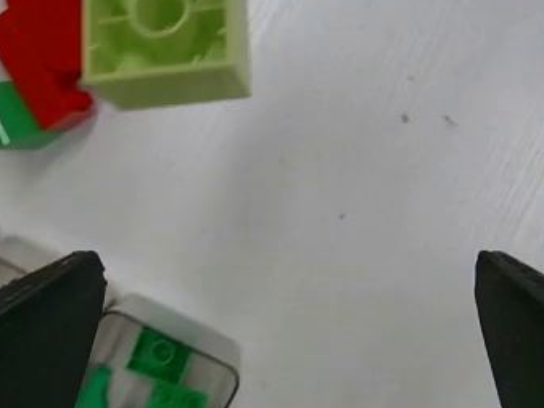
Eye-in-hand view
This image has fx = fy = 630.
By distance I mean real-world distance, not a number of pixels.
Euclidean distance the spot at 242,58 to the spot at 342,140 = 0.246 m
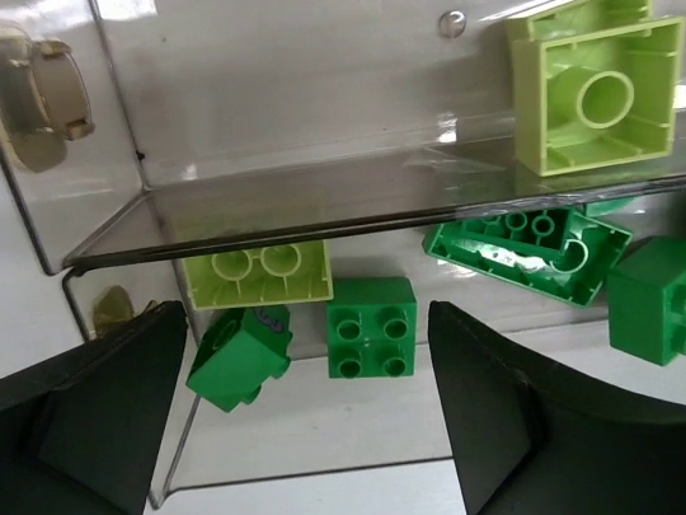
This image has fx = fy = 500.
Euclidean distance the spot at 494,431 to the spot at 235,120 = 0.123 m
